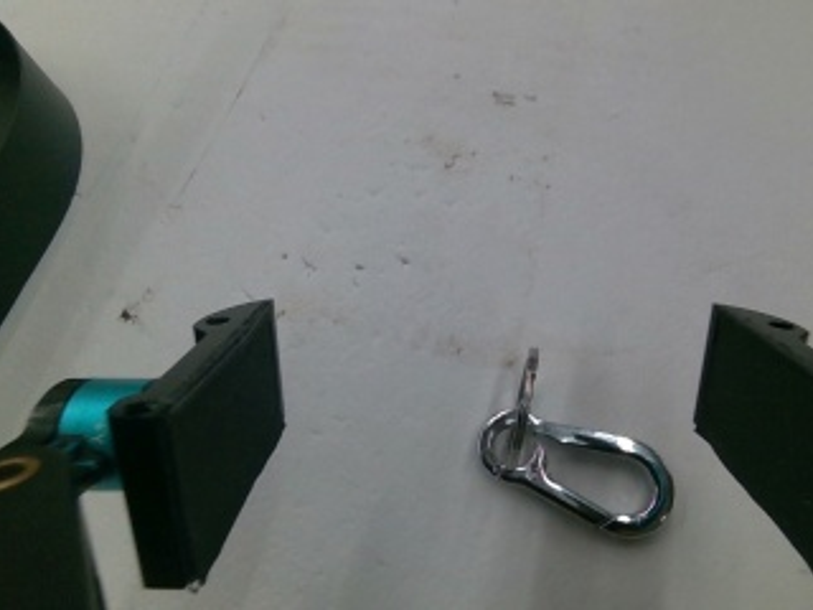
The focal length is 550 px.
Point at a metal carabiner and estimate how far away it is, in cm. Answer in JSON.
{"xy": [522, 471], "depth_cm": 13.9}
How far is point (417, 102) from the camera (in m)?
0.201
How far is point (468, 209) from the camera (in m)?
0.179
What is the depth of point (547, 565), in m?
0.133
